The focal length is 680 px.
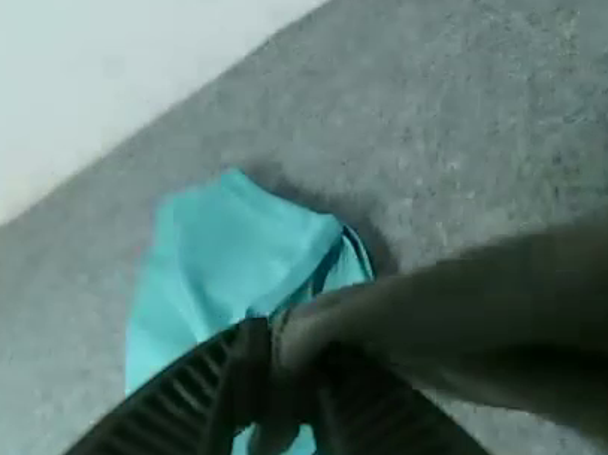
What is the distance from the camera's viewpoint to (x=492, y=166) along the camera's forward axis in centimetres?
34.8

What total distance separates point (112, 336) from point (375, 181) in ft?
0.681

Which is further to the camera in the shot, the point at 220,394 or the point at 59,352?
the point at 59,352

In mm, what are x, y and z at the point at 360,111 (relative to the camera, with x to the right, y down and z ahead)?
(34, -70, 408)

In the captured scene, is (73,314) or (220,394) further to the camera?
(73,314)

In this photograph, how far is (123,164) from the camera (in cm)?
51.1

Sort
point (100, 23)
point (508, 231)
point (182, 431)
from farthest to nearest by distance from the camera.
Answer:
point (100, 23), point (508, 231), point (182, 431)

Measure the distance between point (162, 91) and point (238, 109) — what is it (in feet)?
0.256

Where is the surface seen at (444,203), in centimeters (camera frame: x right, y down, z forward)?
(7.4, -1.3, 35.6)

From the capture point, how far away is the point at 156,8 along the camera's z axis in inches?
17.92

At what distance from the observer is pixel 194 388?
112mm

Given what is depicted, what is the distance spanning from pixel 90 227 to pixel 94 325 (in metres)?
0.080

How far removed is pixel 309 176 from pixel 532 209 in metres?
0.138

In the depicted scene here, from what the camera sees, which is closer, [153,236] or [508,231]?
[508,231]

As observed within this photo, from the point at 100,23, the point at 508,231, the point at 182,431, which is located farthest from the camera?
the point at 100,23

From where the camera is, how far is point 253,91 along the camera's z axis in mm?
463

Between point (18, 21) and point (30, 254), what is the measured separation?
0.602 feet

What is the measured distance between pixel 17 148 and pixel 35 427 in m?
0.212

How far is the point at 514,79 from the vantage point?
0.357 m

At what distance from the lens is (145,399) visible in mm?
108

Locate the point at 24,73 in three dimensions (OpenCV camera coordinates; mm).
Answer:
(-196, -108, 477)

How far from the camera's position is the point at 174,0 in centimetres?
45.3

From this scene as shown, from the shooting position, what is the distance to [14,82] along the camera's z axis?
48.1 centimetres
